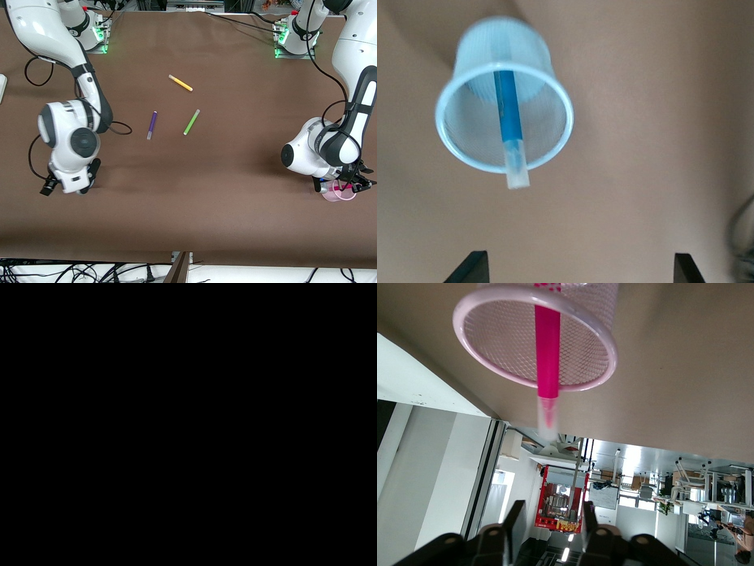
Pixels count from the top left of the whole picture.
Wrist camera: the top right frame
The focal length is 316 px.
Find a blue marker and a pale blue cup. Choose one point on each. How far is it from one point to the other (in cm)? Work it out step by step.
Blue marker: pixel (508, 108), depth ≈ 23.7 cm
Pale blue cup: pixel (466, 148), depth ≈ 23.4 cm
Difference across the image ≈ 4.2 cm
Depth difference = 23.7 - 23.4 = 0.3 cm
Straight-line distance = sqrt(difference across the image^2 + depth difference^2) = sqrt(4.2^2 + 0.3^2) = 4.2 cm
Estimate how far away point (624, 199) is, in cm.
45.1
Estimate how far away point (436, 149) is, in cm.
31.9
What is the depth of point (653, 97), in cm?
35.5
